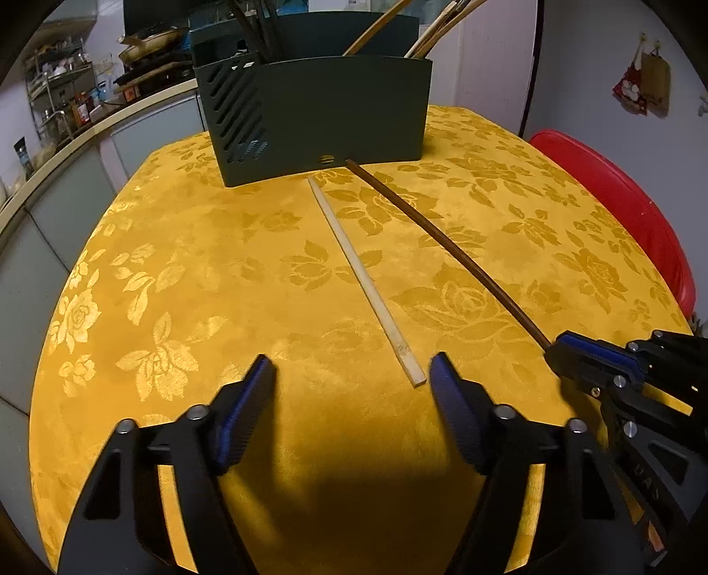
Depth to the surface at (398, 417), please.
10.9 cm.
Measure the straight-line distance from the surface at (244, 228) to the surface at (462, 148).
27.8 cm.
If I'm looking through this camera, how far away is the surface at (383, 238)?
18.1 cm.
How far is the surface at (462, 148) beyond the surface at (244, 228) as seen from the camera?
10.0 cm.
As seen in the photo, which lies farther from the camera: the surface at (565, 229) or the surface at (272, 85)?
The surface at (565, 229).
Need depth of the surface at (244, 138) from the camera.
20.3 cm.
